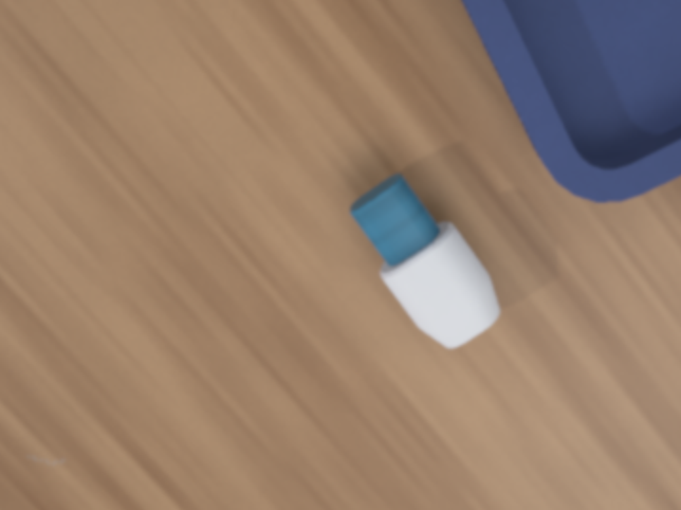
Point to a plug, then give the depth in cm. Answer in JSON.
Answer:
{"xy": [427, 264], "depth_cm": 19.0}

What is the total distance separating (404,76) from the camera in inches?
7.59

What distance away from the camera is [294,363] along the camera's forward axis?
0.685ft

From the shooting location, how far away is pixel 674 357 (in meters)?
0.207

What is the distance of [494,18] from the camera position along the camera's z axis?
0.179 metres
